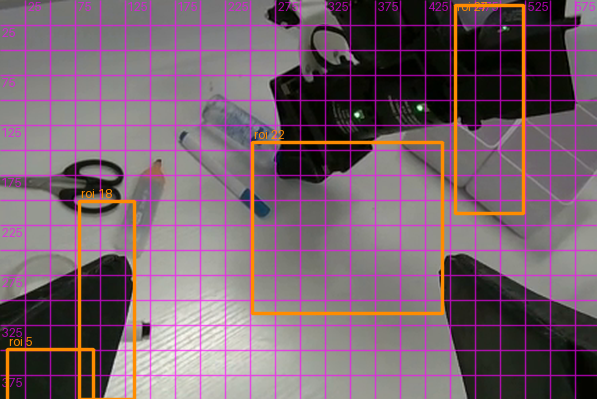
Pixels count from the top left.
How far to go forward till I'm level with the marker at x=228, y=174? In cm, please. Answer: ~26.6 cm.
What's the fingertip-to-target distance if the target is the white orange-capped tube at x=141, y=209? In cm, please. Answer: ~33.9 cm.
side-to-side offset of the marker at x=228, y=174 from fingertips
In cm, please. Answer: Left by 6.8 cm.
